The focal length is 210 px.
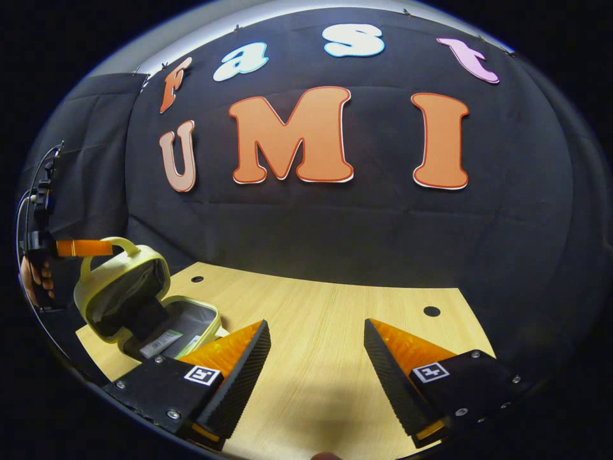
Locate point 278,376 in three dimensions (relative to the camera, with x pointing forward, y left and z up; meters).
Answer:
(0.320, 0.061, -0.343)

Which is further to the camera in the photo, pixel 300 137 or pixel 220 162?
pixel 220 162

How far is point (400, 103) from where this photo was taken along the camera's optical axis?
0.393m

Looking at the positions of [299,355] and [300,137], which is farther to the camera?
[300,137]

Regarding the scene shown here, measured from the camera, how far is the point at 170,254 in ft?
2.969

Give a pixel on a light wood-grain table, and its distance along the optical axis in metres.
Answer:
(324, 333), 0.454 metres

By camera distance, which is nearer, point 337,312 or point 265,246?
point 337,312

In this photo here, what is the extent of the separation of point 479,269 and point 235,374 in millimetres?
732

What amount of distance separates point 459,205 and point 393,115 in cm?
32.6

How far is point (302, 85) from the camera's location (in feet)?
1.458

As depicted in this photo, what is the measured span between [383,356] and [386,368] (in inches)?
0.40

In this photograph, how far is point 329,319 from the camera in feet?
1.658

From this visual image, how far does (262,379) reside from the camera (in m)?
0.311

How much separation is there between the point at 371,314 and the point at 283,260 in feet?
1.169

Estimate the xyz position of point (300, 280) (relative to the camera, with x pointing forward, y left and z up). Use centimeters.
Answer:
(71.5, 2.2, -20.5)

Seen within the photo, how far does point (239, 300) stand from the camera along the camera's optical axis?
1.993 feet

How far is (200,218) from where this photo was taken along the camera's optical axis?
74.4 cm

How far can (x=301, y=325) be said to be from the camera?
1.603 ft
